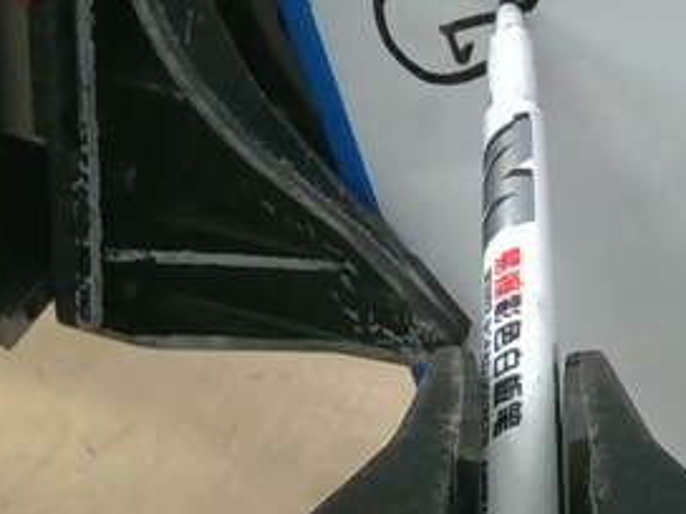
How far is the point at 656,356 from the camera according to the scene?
0.779 ft

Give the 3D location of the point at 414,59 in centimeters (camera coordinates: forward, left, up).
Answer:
(21.4, -1.5, 3.9)

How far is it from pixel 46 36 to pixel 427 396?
0.113m

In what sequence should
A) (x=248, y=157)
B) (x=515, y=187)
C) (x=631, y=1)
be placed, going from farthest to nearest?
(x=248, y=157) > (x=631, y=1) > (x=515, y=187)

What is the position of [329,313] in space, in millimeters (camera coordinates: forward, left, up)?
(241, 2, -12)

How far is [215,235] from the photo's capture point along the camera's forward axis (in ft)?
0.769

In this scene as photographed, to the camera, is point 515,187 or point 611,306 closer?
point 515,187

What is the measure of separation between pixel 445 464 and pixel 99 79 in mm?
131

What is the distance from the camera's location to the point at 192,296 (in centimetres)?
24.1

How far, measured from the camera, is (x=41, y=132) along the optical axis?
21.5 centimetres

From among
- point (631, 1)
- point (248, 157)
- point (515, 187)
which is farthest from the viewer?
point (248, 157)

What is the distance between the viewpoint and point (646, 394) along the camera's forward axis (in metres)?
0.244

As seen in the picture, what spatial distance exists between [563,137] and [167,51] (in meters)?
0.076

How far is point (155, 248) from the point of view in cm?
23.7

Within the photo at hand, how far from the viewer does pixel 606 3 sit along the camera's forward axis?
0.197 metres

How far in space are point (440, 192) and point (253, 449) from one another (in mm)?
183

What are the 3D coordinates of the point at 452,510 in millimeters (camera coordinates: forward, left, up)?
(98, -10, -23)

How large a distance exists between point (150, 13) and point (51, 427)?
0.262m

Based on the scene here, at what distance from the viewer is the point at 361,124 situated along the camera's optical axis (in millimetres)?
227

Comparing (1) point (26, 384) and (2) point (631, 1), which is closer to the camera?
(2) point (631, 1)

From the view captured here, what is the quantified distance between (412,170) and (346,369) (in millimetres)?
172

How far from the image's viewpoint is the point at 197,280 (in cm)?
24.0

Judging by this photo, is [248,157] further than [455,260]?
No
